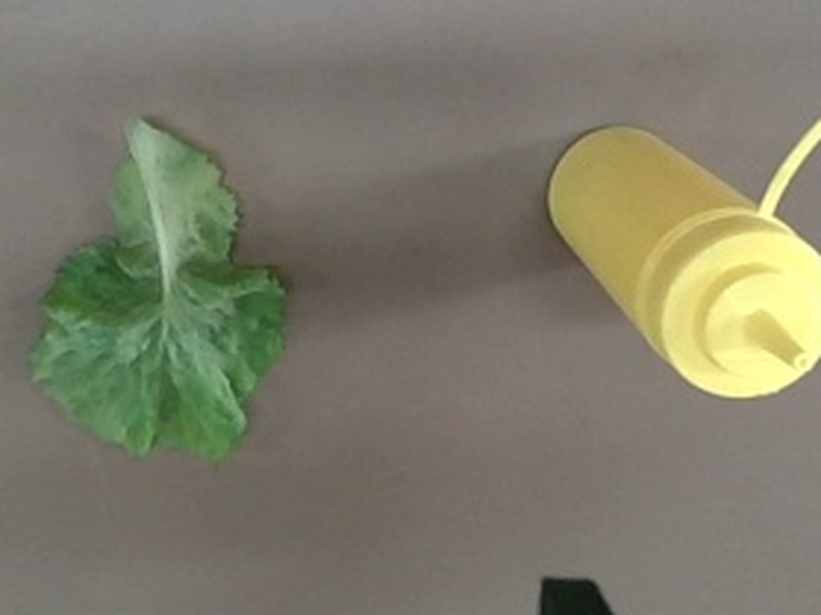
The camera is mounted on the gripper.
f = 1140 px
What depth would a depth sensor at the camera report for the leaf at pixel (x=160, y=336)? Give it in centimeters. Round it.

54

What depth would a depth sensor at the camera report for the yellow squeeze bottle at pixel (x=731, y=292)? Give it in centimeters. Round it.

37

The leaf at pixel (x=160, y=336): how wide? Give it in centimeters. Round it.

11

